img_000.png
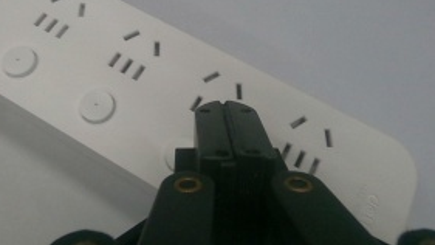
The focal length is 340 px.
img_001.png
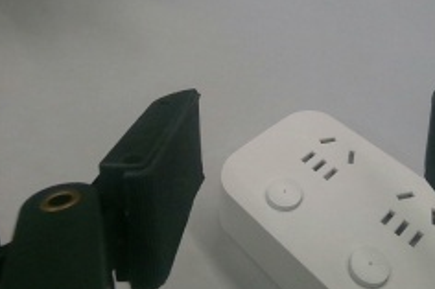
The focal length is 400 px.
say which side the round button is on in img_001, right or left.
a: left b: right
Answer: b
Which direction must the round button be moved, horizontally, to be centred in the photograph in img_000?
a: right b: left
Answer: a
